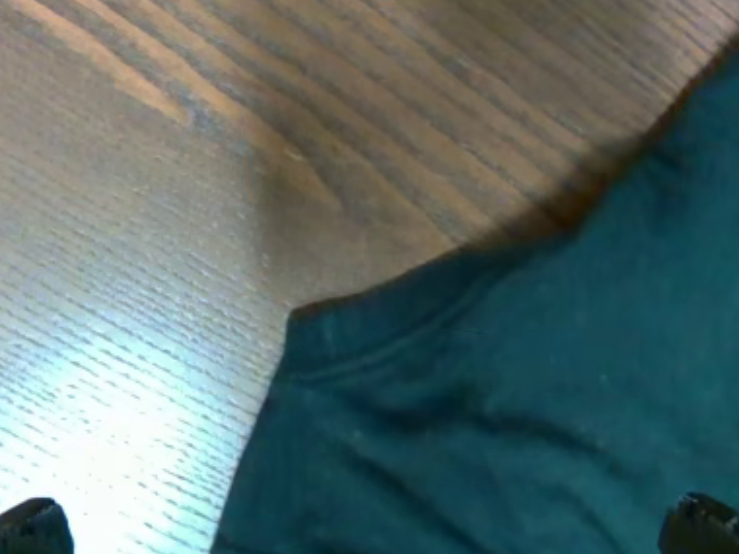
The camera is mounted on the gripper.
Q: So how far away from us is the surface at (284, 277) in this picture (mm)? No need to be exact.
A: about 226 millimeters
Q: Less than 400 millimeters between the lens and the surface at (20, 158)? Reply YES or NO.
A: YES
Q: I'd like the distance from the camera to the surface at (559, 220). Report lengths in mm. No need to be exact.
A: about 240 millimeters
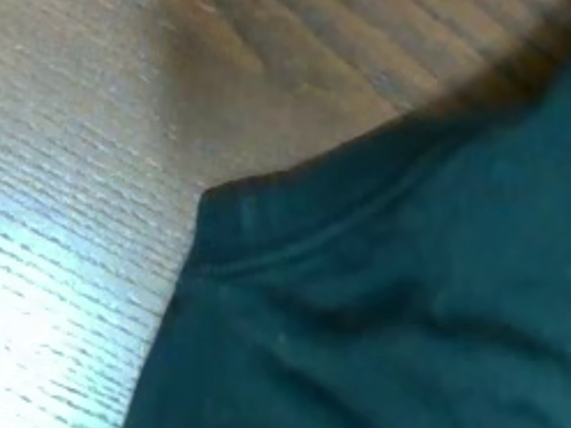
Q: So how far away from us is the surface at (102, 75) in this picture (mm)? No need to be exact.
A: about 218 millimeters
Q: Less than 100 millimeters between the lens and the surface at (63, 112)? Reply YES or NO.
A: NO
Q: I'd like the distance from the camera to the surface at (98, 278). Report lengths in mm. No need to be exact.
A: about 227 millimeters
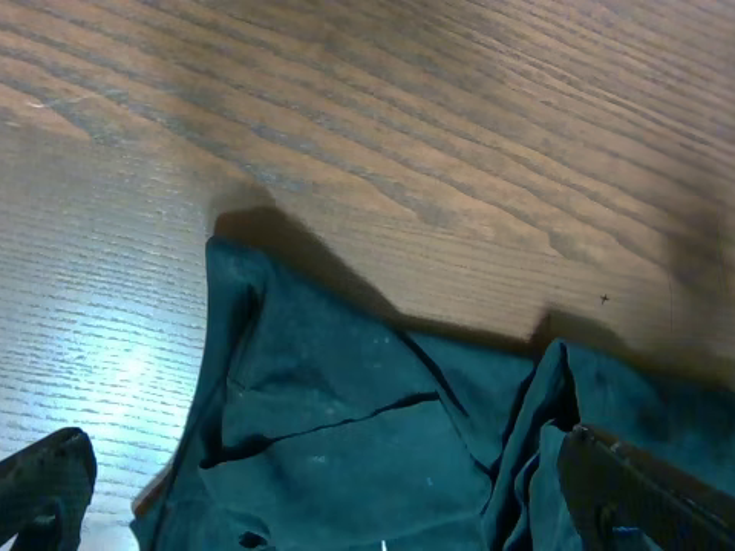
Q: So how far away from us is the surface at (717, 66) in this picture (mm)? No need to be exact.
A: about 300 millimeters
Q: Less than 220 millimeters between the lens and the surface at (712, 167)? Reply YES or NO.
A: NO
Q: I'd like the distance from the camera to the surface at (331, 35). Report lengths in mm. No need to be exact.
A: about 235 millimeters
